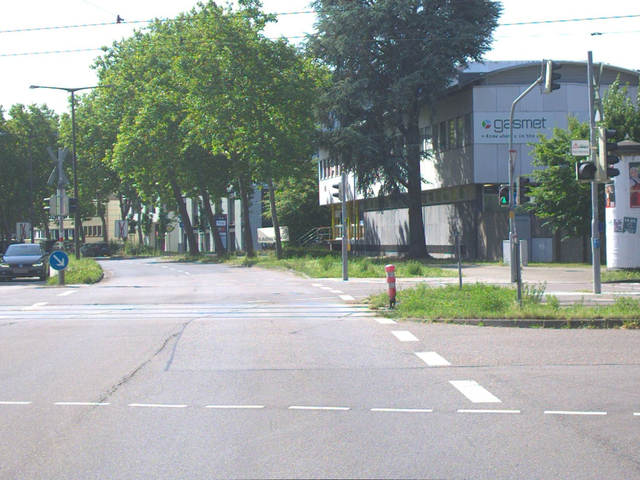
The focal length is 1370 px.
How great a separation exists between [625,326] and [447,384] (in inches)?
257

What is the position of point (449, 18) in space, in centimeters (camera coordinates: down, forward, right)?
(-1040, 6457, 611)

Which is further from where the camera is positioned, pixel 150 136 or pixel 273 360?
pixel 150 136

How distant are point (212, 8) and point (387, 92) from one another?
1330 cm

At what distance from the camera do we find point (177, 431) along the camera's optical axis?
10.3m

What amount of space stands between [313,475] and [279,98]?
53.9m

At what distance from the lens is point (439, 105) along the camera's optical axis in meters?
65.8

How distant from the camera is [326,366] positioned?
15.0 meters

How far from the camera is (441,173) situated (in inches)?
2916

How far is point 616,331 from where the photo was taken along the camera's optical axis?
18882mm

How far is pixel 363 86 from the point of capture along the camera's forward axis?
213 ft

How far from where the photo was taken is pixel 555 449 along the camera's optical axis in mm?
9378

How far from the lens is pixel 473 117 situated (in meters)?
69.4

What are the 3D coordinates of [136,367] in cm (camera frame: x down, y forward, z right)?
(139, 1496, -201)

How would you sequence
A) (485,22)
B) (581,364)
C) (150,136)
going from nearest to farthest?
(581,364)
(485,22)
(150,136)

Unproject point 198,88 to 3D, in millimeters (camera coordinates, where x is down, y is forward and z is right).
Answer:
(-8022, 72981, -6456)

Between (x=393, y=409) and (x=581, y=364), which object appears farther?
(x=581, y=364)

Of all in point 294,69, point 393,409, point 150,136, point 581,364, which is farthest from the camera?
point 150,136

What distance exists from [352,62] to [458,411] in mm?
56314

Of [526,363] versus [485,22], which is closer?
[526,363]

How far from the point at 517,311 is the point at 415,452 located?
1135cm

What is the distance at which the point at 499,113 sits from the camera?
66.2 metres

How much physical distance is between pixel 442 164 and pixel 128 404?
206 feet
